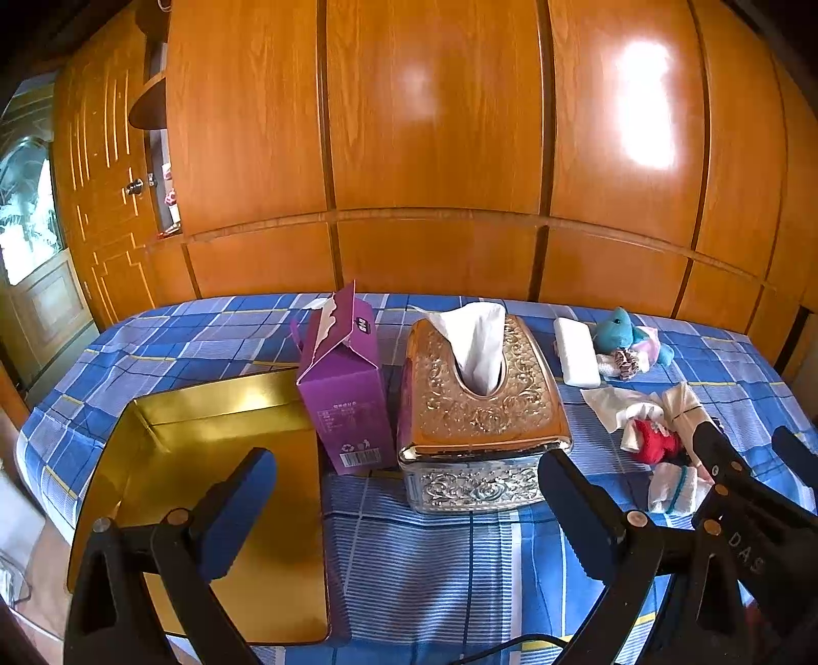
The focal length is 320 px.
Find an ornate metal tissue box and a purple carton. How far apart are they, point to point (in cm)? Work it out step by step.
Ornate metal tissue box: at (480, 409), depth ~ 20.4 cm
Purple carton: at (345, 389), depth ~ 21.8 cm
Difference across the image ~ 9.3 cm
Depth difference = 21.8 - 20.4 = 1.4 cm
Total distance = sqrt(difference across the image**2 + depth difference**2) = sqrt(9.3**2 + 1.4**2) = 9.4 cm
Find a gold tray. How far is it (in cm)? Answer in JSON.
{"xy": [153, 440], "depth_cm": 30.4}
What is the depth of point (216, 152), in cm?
44.4
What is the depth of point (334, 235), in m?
0.55
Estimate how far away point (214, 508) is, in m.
0.07
